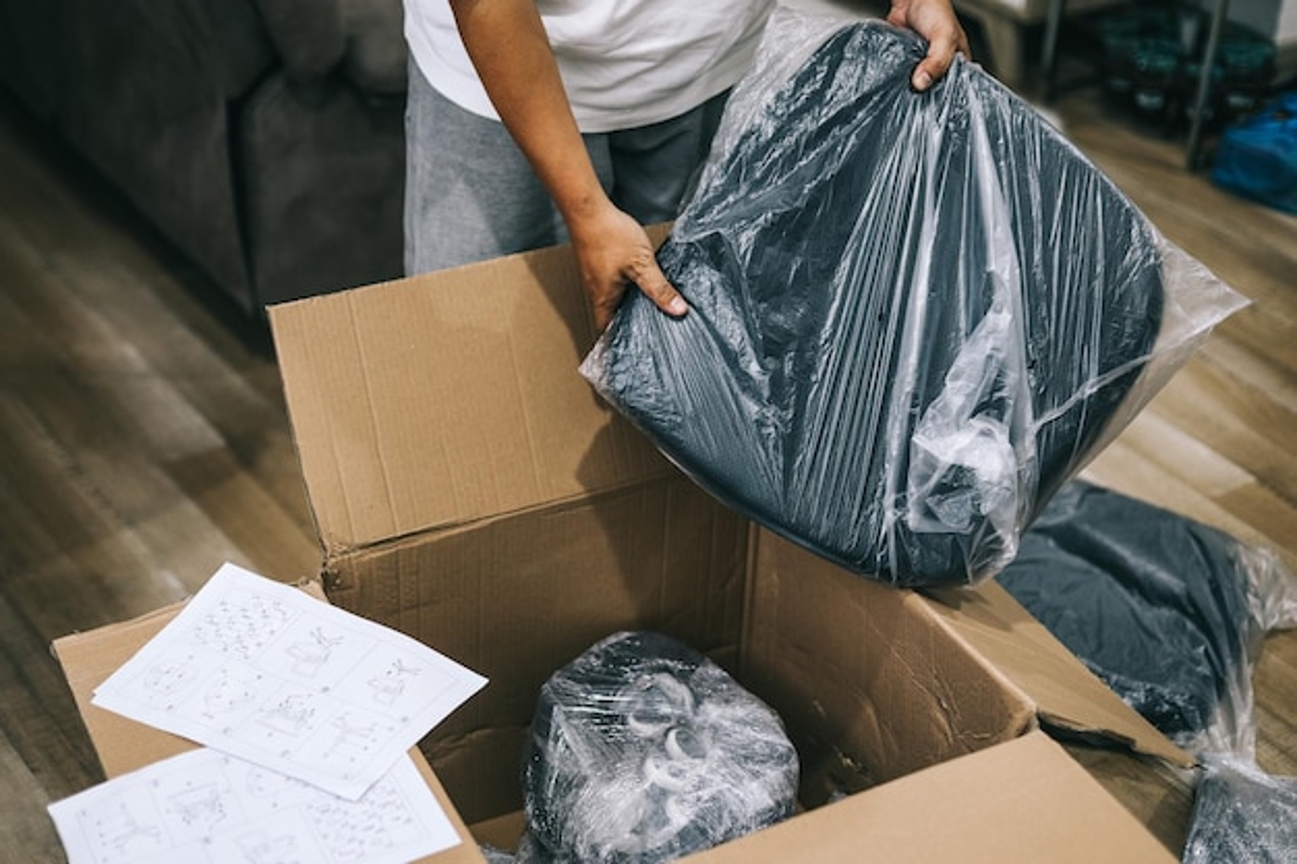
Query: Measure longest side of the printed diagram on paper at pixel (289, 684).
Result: 1.0 feet
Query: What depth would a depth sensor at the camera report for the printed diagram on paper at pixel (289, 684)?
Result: 7.6 feet
